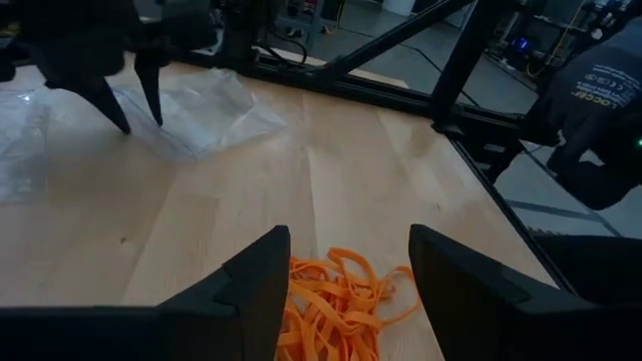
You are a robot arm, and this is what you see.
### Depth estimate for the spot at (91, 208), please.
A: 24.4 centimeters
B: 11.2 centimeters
A

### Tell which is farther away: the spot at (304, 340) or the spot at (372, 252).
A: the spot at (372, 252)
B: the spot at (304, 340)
A

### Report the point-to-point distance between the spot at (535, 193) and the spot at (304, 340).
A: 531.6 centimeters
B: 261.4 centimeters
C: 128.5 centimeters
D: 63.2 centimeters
B

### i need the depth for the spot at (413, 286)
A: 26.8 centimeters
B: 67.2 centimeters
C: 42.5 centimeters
A

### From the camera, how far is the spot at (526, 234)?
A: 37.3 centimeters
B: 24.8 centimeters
A

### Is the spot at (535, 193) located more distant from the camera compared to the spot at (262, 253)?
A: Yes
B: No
A

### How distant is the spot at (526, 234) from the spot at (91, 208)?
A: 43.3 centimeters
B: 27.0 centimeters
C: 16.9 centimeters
A

